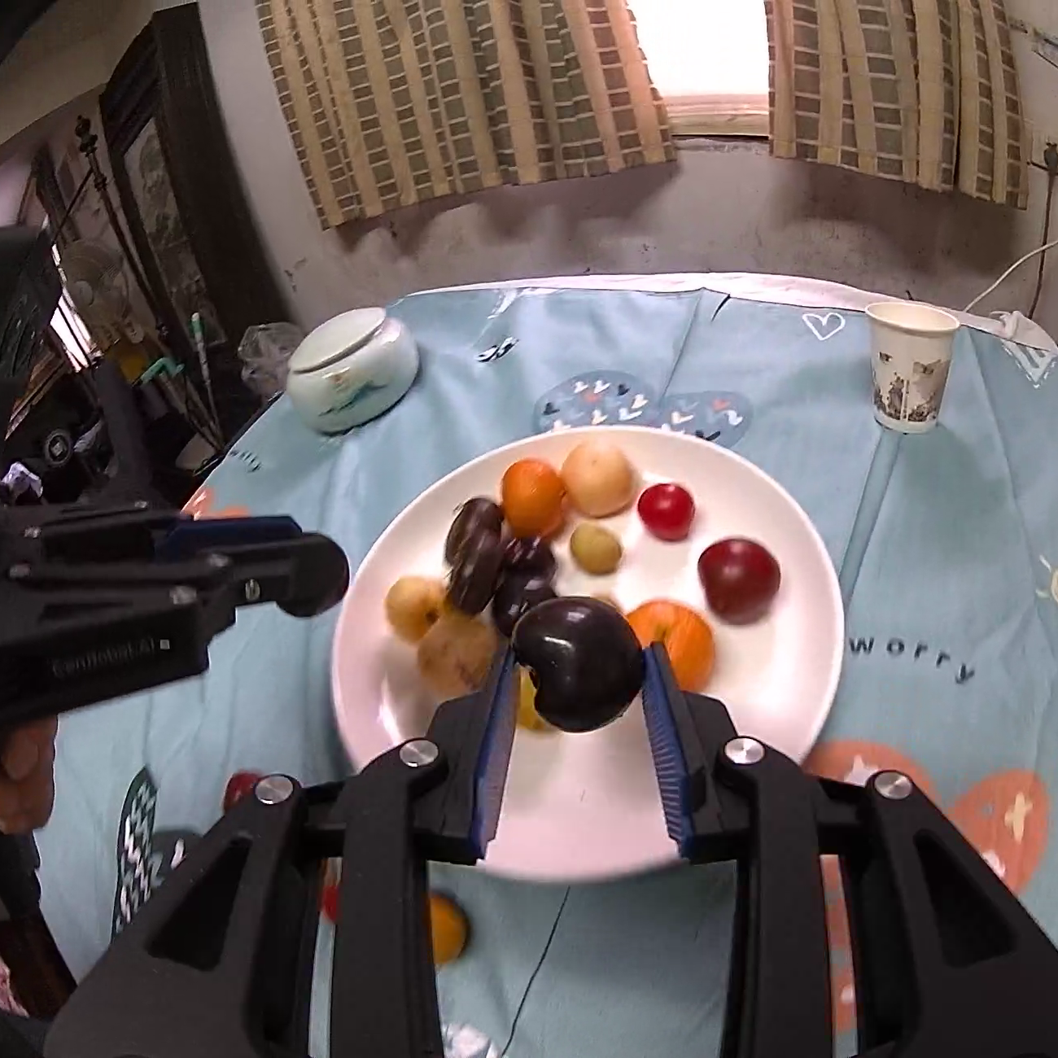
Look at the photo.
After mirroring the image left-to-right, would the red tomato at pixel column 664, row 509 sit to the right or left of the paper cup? Right.
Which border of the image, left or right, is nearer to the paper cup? Right.
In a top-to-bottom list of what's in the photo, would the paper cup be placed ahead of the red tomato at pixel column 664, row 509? Yes.
